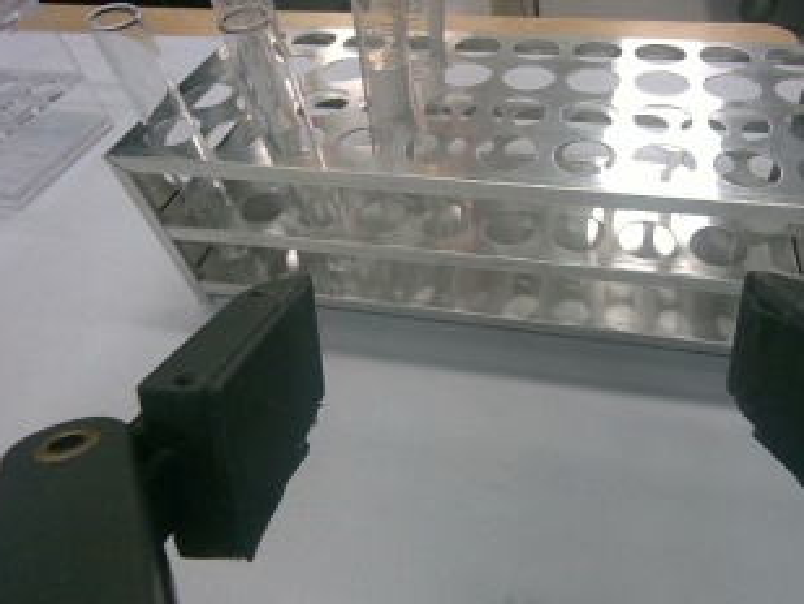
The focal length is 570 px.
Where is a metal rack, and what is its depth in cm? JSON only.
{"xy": [599, 175], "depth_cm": 16.5}
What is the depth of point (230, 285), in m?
0.236
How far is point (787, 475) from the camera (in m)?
0.179
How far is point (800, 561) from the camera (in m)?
0.162
